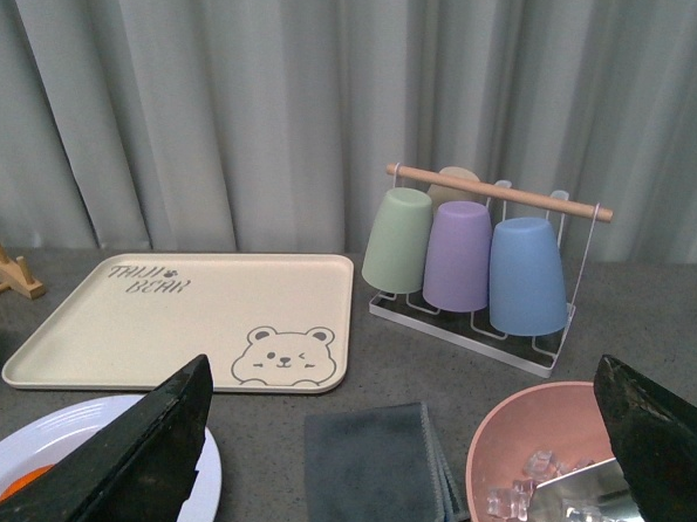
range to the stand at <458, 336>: 21.7 inches
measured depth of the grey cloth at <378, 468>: 15.9 inches
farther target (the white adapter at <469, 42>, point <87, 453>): no white adapter in view
